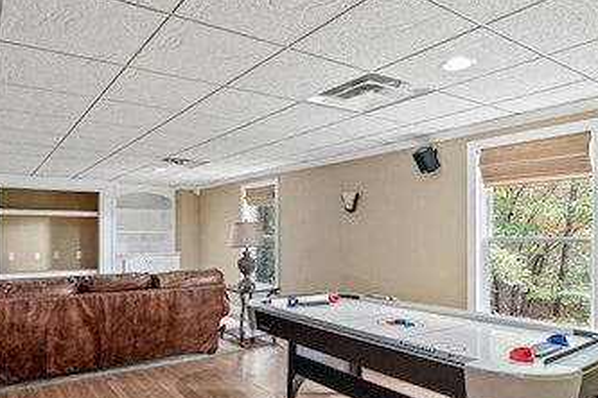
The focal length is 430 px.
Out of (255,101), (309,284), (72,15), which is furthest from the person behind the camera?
(309,284)

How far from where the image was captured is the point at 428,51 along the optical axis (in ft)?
7.88

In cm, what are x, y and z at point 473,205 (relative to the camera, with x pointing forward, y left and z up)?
(401, -146, -8)

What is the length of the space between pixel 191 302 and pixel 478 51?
10.9 feet

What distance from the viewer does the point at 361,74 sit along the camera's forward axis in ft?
8.89

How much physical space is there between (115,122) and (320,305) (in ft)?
7.46

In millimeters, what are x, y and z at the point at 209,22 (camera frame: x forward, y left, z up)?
(1933, 411, 768)

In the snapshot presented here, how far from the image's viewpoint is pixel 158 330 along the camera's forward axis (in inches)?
162

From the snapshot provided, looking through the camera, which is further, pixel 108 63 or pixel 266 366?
pixel 266 366

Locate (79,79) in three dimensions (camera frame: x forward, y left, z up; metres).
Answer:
(2.50, 1.33, 0.71)

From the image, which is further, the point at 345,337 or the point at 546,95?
the point at 546,95

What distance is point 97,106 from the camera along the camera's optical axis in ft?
10.00

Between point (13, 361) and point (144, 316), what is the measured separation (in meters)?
1.18

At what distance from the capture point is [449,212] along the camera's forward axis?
417cm

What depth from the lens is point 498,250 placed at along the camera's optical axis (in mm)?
3970

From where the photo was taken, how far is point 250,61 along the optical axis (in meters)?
2.39

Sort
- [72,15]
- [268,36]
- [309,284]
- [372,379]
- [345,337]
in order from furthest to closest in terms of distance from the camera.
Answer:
1. [309,284]
2. [372,379]
3. [345,337]
4. [268,36]
5. [72,15]

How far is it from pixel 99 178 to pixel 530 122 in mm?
5909

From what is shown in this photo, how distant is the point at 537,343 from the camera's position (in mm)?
2357

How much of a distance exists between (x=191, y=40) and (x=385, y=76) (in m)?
1.21

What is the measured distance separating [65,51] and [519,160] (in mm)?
3383

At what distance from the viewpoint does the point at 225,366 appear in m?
4.16

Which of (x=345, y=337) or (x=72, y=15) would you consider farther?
(x=345, y=337)
